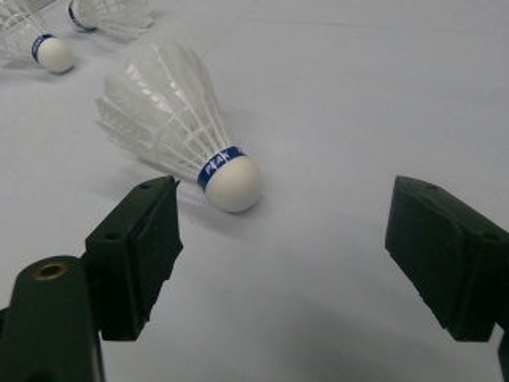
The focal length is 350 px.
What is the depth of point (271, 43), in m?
0.261
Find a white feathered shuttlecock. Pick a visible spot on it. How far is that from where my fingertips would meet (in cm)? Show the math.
Where the fingertips would meet: pixel (282, 211), depth ~ 11.2 cm
White feathered shuttlecock: pixel (113, 16), depth ~ 32.2 cm
Ahead = object depth - fingertip depth = 32.2 - 11.2 = 21.0 cm
Right of the fingertips ~ -14.1 cm
Down from the fingertips ~ -16.9 cm
Total distance = sqrt(ahead**2 + right**2 + down**2) = sqrt(21.0**2 + (-14.1)**2 + (-16.9)**2) = 30.4 cm
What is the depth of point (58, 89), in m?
0.263
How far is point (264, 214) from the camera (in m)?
0.161
